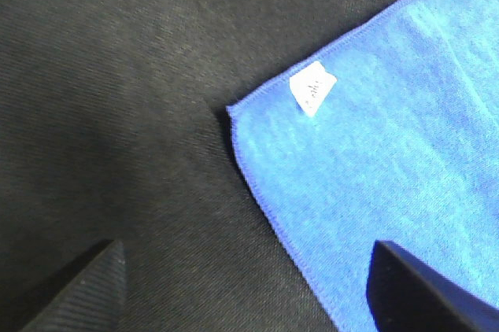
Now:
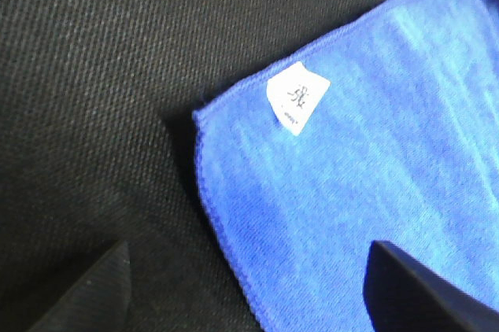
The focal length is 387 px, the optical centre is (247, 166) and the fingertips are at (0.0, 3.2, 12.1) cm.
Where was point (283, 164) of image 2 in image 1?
[305, 139]
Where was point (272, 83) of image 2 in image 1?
[293, 80]
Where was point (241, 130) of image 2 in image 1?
[270, 116]
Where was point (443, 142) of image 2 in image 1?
[461, 113]
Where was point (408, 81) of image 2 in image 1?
[422, 64]
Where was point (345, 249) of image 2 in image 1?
[361, 202]
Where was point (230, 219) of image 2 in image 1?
[262, 178]
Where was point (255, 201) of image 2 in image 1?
[282, 165]
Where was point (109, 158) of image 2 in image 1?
[180, 140]
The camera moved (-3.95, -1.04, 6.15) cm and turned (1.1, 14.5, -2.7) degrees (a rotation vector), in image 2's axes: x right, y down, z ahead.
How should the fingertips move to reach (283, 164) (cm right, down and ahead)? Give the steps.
Same point in image 1: (305, 139)
Lens distortion: small
With the camera's turn undone = (305, 139) rotated by (-1.1, -14.5, 2.7) degrees = (208, 147)
Shift in x = 208 − 283 = -75 px
Pixels from centre = 208 − 247 = -39 px
Depth = (focal length × move right − pixels from centre × move ahead) / shift = (387 × (-3.95) − (-39) × 6.15) / (-75) = (-1528.65 − (-239.85)) / (-75) = -1288.8 / (-75) = 17.2 cm
Right of the camera = (x − centre x) × depth / focal length = (283 − 247) × 17.2 / 387 = 1.6 cm
Down from the camera = (y − centre y) × depth / focal length = (164 − 166) × 17.2 / 387 = -0.1 cm
Offset = (right, down, depth) − fingertips = (1.6, -0.1, 17.2) − (0.0, 3.2, 12.1) = (1.6, -3.3, 5.1) cm
Between the fingers? no
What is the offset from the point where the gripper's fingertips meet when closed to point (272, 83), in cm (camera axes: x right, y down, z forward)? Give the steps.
Same point in image 1: (293, 80)
Lens distortion: small
With the camera's turn undone = (293, 80) rotated by (-1.1, -14.5, 2.7) degrees = (198, 88)
Shift in x = 198 − 272 = -74 px
Pixels from centre = 198 − 247 = -49 px
Depth = (focal length × move right − pixels from centre × move ahead) / shift = (387 × (-3.95) − (-49) × 6.15) / (-74) = (-1528.65 − (-301.35)) / (-74) = -1227.3 / (-74) = 16.6 cm
Right of the camera = (x − centre x) × depth / focal length = (272 − 247) × 16.6 / 387 = 1.1 cm
Down from the camera = (y − centre y) × depth / focal length = (83 − 166) × 16.6 / 387 = -3.6 cm
Offset = (right, down, depth) − fingertips = (1.1, -3.6, 16.6) − (0.0, 3.2, 12.1) = (1.1, -6.8, 4.5) cm
Between the fingers? no
